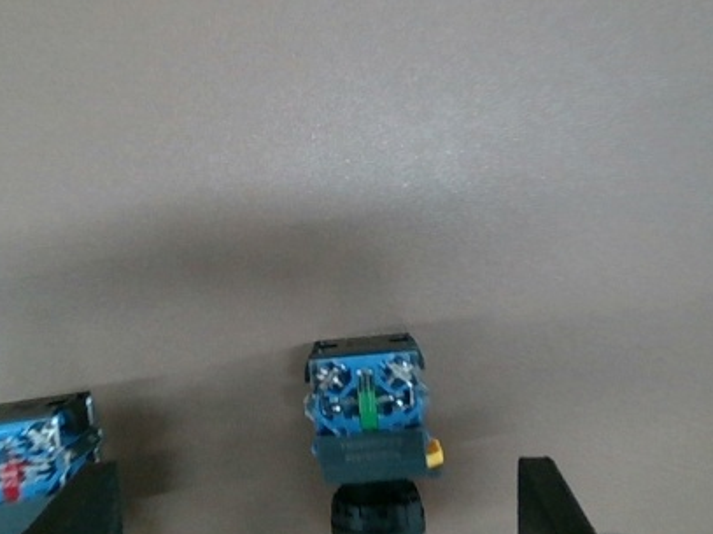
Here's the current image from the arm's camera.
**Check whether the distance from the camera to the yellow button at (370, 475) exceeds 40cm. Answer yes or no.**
No.

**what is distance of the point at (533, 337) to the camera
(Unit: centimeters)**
22.9cm.

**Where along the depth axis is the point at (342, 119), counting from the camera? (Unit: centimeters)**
22.0cm.

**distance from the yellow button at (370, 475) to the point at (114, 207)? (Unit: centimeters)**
11.7cm.

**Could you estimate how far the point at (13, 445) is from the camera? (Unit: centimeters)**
20.2cm.

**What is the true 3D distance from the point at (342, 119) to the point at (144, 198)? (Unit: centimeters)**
7.0cm.

